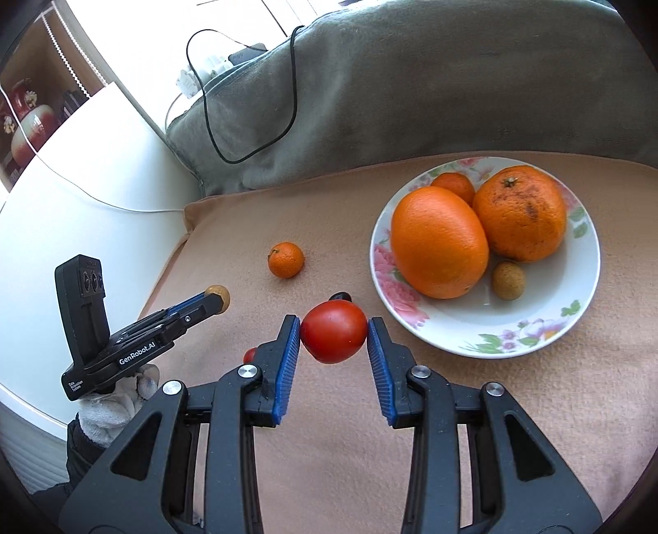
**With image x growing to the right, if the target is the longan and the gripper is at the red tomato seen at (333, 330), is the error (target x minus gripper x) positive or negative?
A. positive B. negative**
A. positive

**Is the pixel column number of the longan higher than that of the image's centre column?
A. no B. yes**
B. yes

